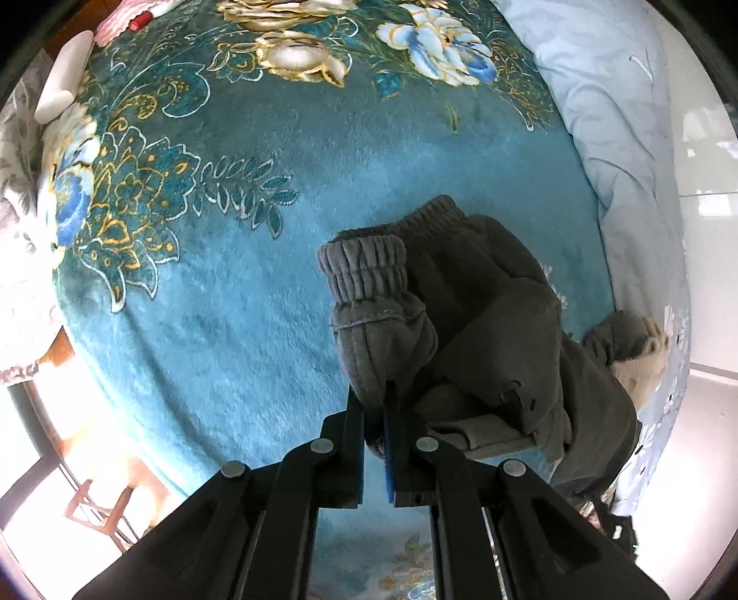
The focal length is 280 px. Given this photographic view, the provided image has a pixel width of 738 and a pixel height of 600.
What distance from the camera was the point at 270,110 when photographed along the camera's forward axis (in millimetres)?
211

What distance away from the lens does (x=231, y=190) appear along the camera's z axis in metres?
0.209

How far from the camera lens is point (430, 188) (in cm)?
26.5

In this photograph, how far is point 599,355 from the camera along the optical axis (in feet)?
1.068

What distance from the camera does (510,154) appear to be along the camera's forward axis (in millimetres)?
297

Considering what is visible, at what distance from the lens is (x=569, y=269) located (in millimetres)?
339

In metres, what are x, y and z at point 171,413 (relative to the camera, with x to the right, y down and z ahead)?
(-0.180, 0.090, 0.203)

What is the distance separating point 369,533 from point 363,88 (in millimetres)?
513

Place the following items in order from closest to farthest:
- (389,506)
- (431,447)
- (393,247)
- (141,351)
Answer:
(431,447)
(393,247)
(141,351)
(389,506)

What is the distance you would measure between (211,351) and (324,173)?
0.610ft

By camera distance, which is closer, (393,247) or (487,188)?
(393,247)

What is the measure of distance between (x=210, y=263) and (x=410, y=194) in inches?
7.70

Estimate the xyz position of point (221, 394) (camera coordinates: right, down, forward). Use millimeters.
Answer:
(-129, 69, 219)

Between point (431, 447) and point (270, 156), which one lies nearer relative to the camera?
point (431, 447)

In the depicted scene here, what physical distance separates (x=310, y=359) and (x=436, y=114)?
302mm

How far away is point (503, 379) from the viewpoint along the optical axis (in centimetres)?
13.6

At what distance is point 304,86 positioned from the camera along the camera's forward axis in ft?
0.714

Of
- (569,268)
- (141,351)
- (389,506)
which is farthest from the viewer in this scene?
(569,268)

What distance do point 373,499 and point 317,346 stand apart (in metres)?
0.187

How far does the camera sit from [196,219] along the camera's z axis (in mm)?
202

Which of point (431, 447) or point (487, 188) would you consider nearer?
point (431, 447)

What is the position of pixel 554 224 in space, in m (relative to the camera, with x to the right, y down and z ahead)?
(0.265, -0.130, 0.325)

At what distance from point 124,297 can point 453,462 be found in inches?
10.76
